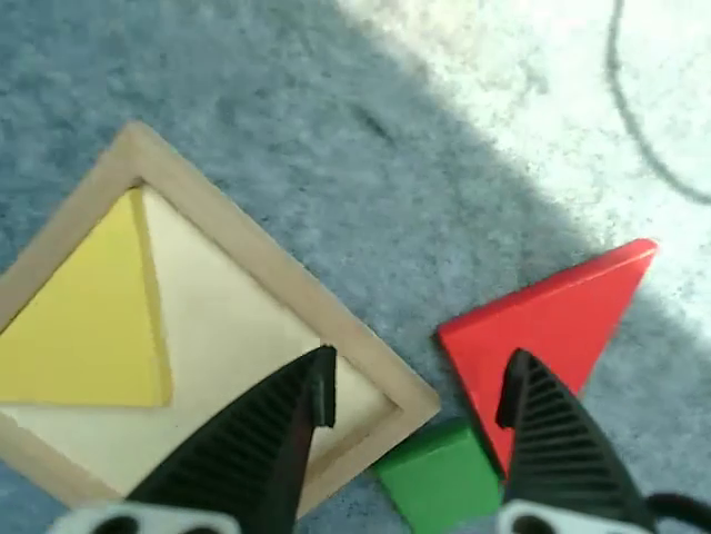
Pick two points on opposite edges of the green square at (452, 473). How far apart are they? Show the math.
Actual size ~ 3.5 cm
Endpoints: (396, 506), (484, 455)
Size in pixels = sqrt((484 - 396)**2 + (506 - 455)**2) = 102 px
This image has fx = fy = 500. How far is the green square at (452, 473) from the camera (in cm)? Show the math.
Depth = focal length * actual size / size in pixels = 500 * 3.5 / 102 = 17.2 cm
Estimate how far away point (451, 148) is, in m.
0.142
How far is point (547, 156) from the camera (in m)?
0.143
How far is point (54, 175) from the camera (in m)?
0.143
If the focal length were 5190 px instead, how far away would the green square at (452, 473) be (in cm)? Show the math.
Depth = focal length * actual size / size in pixels = 5190 * 3.5 / 102 = 178.1 cm
